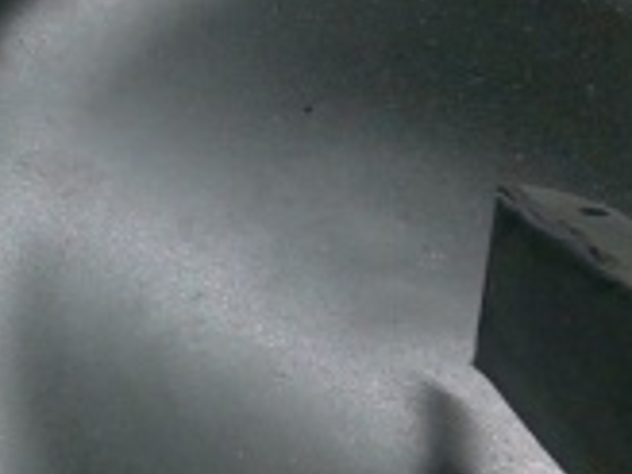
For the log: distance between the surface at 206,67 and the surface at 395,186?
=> 4.5 cm
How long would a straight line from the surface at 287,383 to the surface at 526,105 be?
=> 6.7 cm
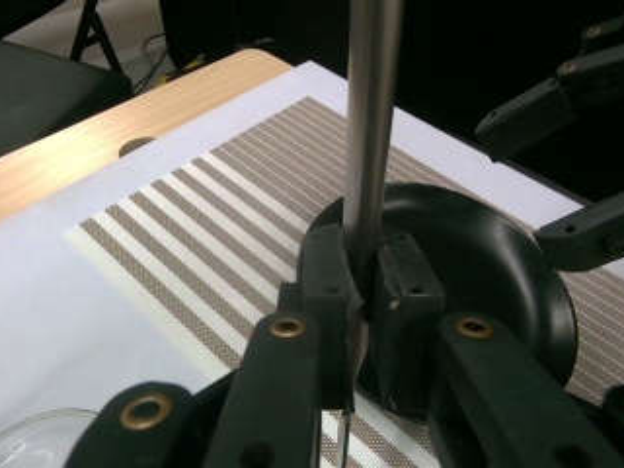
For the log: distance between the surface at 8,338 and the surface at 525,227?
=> 43.1 cm
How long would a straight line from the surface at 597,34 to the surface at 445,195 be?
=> 19.6 cm
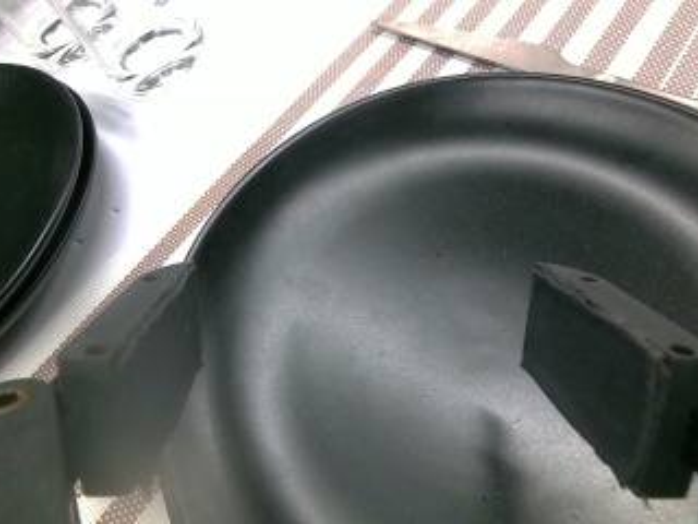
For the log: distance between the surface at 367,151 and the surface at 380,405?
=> 10.1 cm
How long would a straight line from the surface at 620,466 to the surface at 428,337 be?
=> 8.9 cm
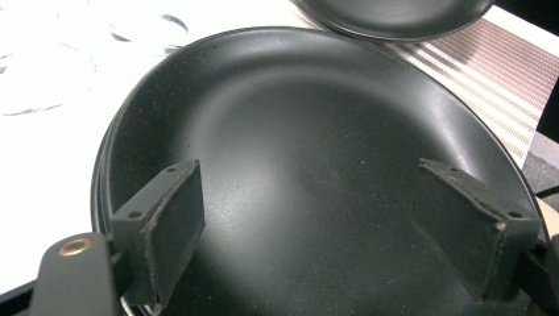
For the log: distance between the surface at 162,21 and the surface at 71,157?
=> 13.8 cm
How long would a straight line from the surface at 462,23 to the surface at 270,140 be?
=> 24.2 cm
